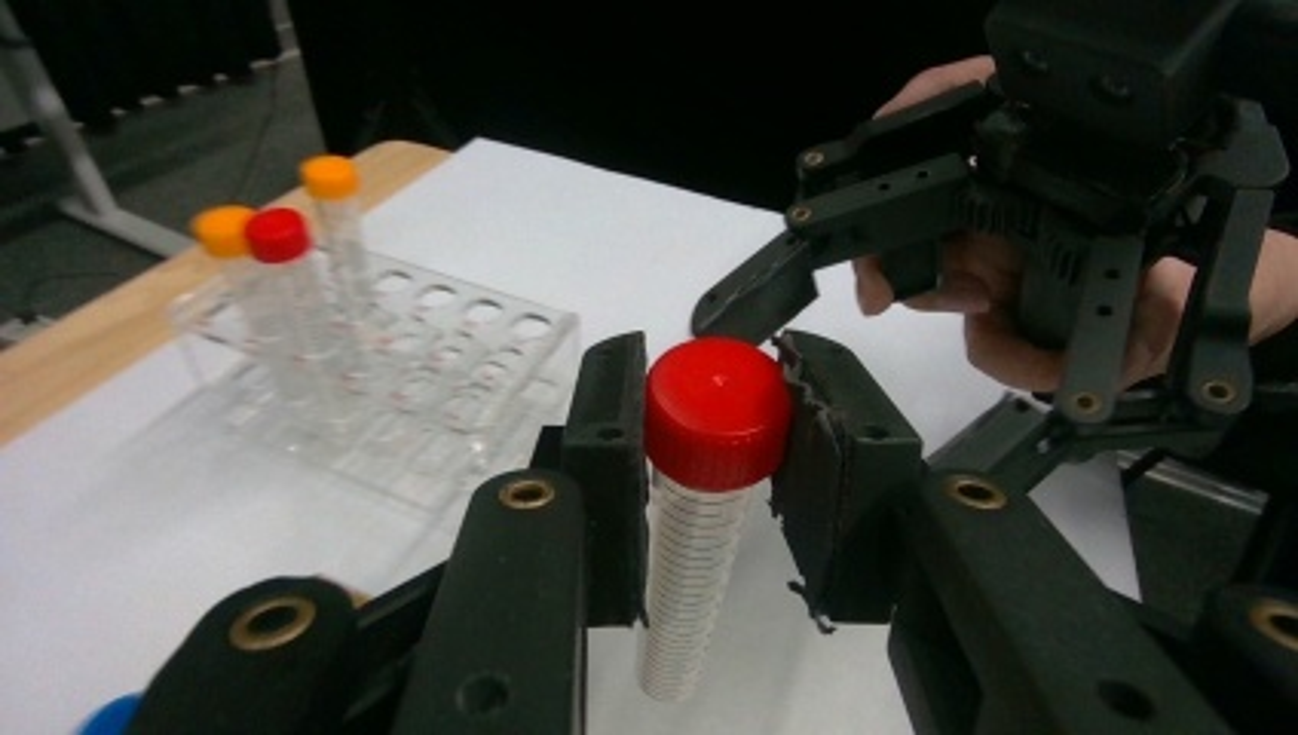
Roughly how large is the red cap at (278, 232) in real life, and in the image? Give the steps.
Real span: about 1.8 cm
Edges: (278, 209), (278, 261)
Apparent span = 261 - 209 = 52 px
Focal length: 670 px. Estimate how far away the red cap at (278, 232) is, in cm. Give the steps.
Depth = focal length * real span / apparent span = 670 * 1.8 / 52 = 23.2 cm
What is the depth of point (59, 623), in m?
0.250
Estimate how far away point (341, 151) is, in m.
1.436
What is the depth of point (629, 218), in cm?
49.9
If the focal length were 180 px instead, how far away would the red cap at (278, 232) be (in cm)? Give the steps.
Depth = focal length * real span / apparent span = 180 * 1.8 / 52 = 6.2 cm
